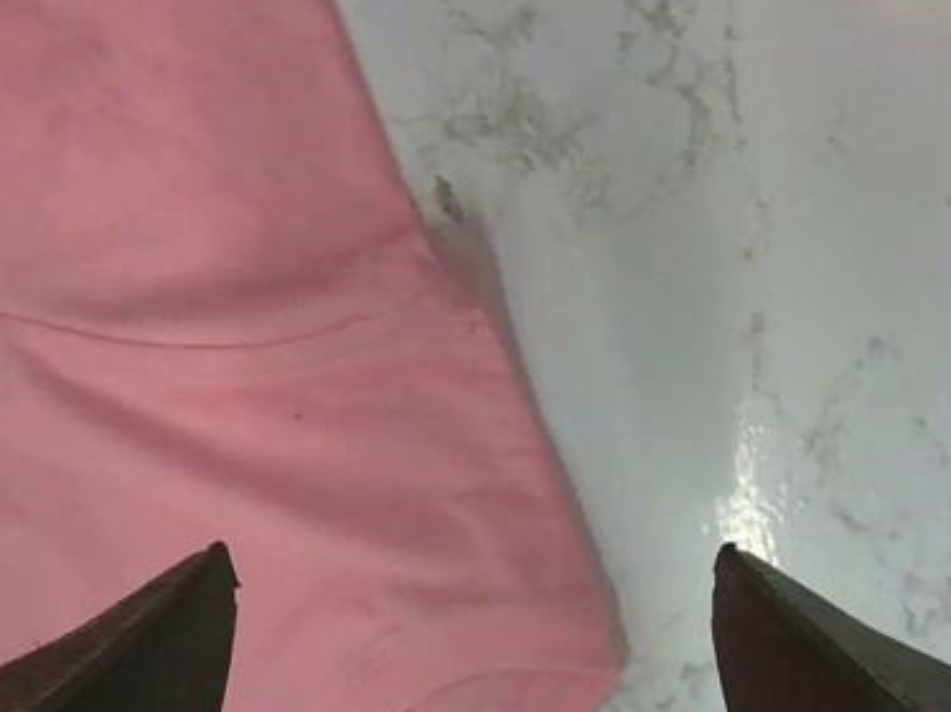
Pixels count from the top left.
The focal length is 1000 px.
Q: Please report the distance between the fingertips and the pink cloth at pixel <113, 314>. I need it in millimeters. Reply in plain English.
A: I'd put it at 186 millimeters.
